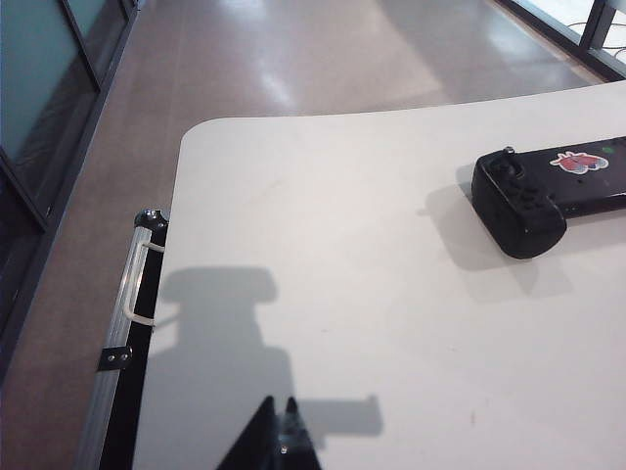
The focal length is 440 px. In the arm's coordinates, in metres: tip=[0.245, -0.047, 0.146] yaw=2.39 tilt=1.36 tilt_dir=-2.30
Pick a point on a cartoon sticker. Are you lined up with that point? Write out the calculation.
Cartoon sticker: at (579, 164)
Going straight down, the gripper lands: below the image
Error right in the image: about 0.231 m
Error up in the image: about 0.314 m
Image right, in the arm's axes = (cos(yaw), sin(yaw)) = (cos(2.39), sin(2.39)) = (-0.731, 0.683)
Image up, in the arm's axes = (-sin(yaw), cos(yaw)) = (-0.683, -0.731)
Move = error right * image right + error up * image up = 0.231 * (-0.731, 0.683) + 0.314 * (-0.683, -0.731) = (-0.383, -0.072) m
Goal = tip + move = (0.245, -0.047) + (-0.383, -0.072) = (-0.138, -0.119) m
Distance to move = sqrt((-0.383)^2 + (-0.072)^2) = 0.390 m
Lined up (within 0.02 m)? 0.390 >= 0.02, so no
